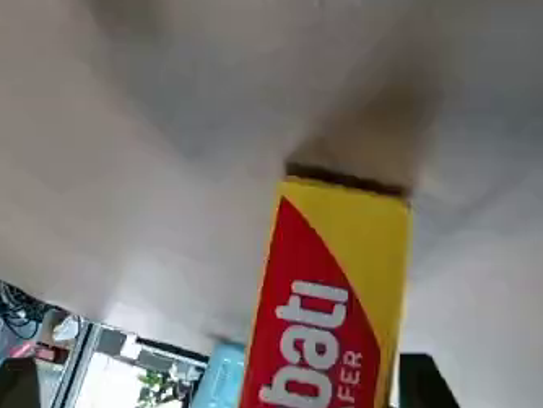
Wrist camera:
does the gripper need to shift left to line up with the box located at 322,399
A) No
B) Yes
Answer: A
